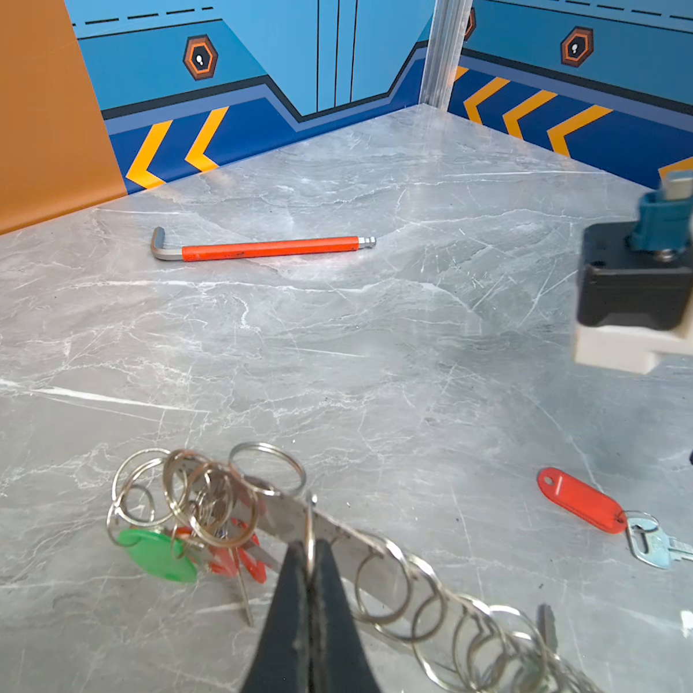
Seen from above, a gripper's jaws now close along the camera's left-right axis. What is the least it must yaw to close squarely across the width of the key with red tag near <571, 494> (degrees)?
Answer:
61
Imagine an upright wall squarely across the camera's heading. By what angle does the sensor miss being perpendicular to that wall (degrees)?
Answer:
43
